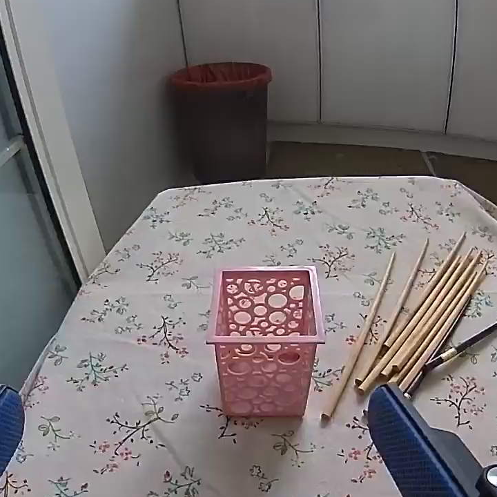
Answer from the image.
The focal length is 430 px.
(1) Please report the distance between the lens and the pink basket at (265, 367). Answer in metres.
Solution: 0.294 m or so.
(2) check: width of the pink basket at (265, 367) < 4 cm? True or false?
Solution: False
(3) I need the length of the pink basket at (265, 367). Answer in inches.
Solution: It comes to about 4.7 in.
